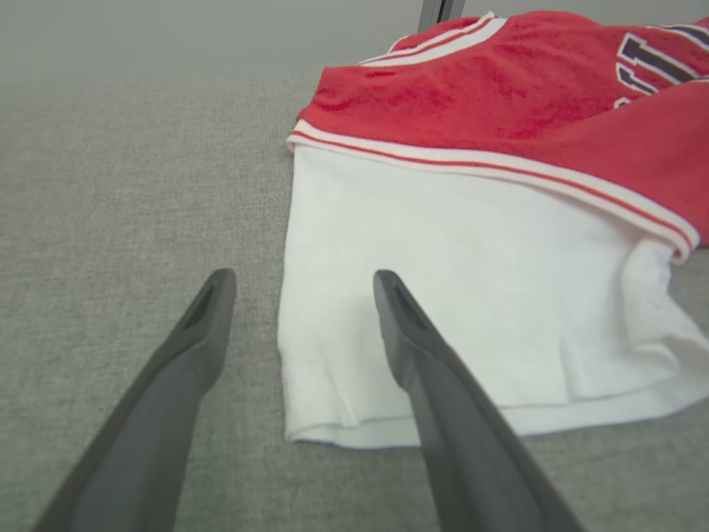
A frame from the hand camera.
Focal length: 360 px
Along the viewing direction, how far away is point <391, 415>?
~0.10 metres.

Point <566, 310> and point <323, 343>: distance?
~0.08 metres.

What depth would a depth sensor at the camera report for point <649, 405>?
~0.11 metres.

